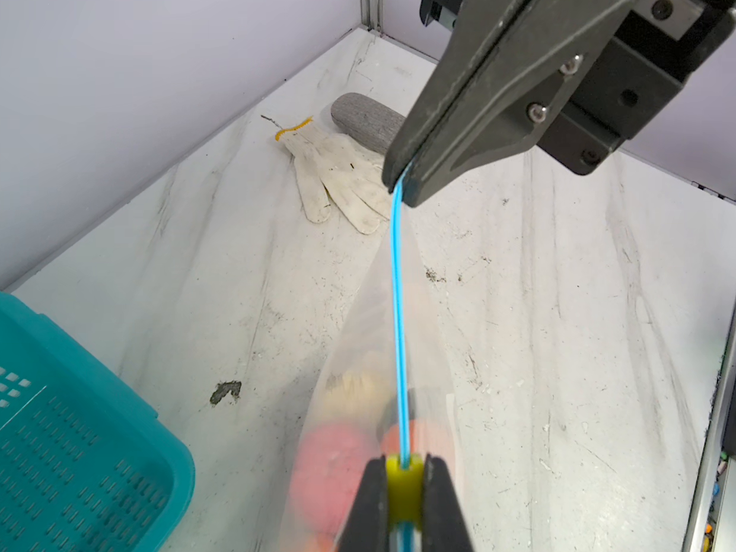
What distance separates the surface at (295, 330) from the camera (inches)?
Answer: Roughly 18.1 inches from the viewpoint.
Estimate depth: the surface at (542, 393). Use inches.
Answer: Its depth is about 16.3 inches.
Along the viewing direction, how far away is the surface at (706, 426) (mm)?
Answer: Close to 389 millimeters.
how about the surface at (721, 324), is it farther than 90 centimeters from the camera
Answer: nope
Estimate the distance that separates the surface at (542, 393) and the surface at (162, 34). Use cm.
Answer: Around 59.2 centimeters, point to point.
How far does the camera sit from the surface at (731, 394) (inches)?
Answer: Around 16.0 inches.
